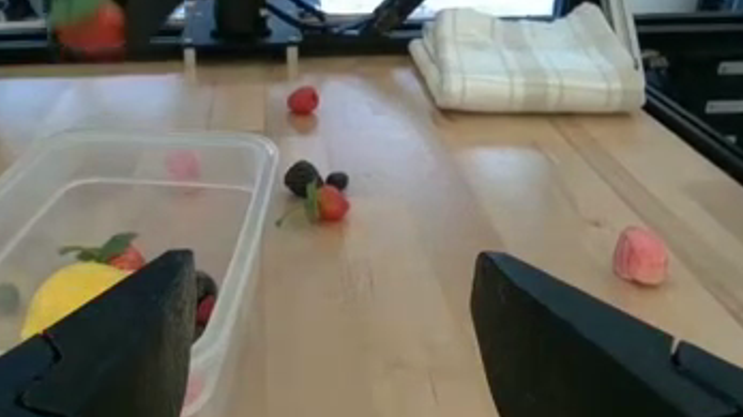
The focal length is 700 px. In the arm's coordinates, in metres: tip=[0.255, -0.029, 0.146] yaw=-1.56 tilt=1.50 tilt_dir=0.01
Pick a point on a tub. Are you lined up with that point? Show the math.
Tub: at (56, 234)
Spot straight below the gripper: below the image
Error right in the image ≈ -0.126 m
Error up in the image ≈ 0.222 m
Image right, in the arm's axes = (cos(yaw), sin(yaw)) = (cos(-1.56), sin(-1.56)) = (0.011, -1.000)
Image up, in the arm's axes = (-sin(yaw), cos(yaw)) = (1.000, 0.011)
Move = error right × image right + error up × image up = -0.126 × (0.011, -1.000) + 0.222 × (1.000, 0.011) = (0.221, 0.128) m
Goal = tip + move = (0.255, -0.029) + (0.221, 0.128) = (0.476, 0.099) m
Length of the move = √(0.221² + 0.128²) = 0.255 m
Lined up (within 0.02 m)? 0.255 ≥ 0.02, so no
